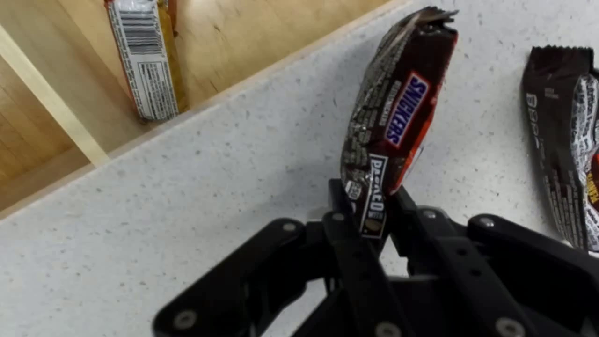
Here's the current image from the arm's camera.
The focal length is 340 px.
Question: What's the depth of point (x=342, y=202) in this frame, in inches? A rough figure will do.
Answer: Point (x=342, y=202) appears at a camera distance of 5 inches.

Question: Can you estimate how far point (x=482, y=167) is from point (x=89, y=41), in inches? A rough figure will do.
Answer: Going straight from point (x=89, y=41) to point (x=482, y=167) covers 13 inches.

Question: From the camera, how far is point (x=486, y=104), in inches? A rough figure will do.
Answer: The z-distance from the camera to point (x=486, y=104) is 8 inches.

Question: Okay, point (x=89, y=41) versus point (x=482, y=167): which one's closer to the camera?
Answer: Between point (x=89, y=41) and point (x=482, y=167), the one that comes first in depth is point (x=482, y=167).

Question: How far away from the viewer does point (x=384, y=237) sit, in inches? A rough figure will do.
Answer: Point (x=384, y=237) has a depth from the camera of 6 inches.

Question: What is the depth value of point (x=586, y=68), in inches? A rough figure will do.
Answer: From the lens, point (x=586, y=68) is about 6 inches away.

